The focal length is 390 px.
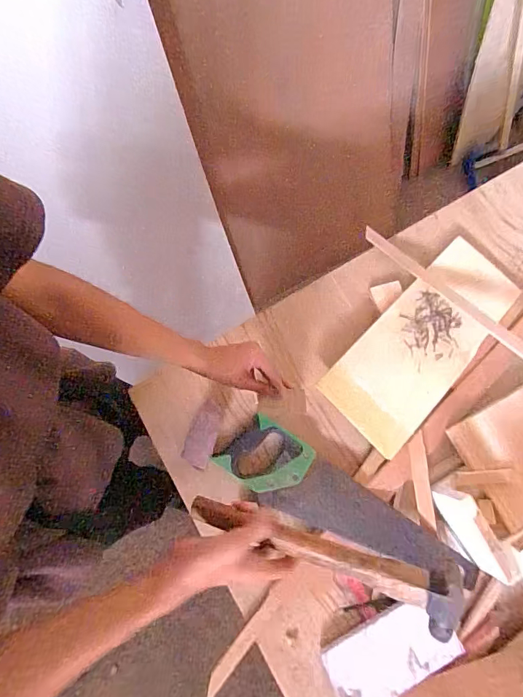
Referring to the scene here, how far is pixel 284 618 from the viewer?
650 millimetres

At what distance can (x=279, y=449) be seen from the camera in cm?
68.5

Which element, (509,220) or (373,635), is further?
(509,220)

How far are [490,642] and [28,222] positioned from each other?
831 mm

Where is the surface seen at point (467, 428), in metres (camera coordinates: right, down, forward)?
(0.364, 0.135, 0.703)

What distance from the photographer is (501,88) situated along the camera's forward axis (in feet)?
4.575

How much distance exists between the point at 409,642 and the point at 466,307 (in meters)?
0.547

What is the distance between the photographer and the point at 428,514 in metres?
0.676

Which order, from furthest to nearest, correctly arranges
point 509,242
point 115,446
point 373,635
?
point 509,242 > point 373,635 > point 115,446

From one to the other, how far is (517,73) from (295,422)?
1.608 metres

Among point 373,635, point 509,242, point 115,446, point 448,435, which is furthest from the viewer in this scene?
point 509,242

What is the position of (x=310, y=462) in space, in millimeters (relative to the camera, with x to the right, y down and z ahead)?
(82, 185, 678)

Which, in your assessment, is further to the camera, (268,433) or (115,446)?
(268,433)

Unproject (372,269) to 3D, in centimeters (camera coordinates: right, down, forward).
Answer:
(22.1, -16.1, 76.1)

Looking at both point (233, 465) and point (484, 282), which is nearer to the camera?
point (233, 465)

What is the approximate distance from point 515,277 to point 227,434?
647 mm

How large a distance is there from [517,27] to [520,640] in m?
1.677

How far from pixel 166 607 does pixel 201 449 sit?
281 mm

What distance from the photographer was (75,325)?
1.485 feet

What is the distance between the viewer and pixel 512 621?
638 mm

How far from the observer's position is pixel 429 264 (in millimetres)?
748

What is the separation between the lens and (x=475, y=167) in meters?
1.583

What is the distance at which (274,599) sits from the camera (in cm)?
65.3
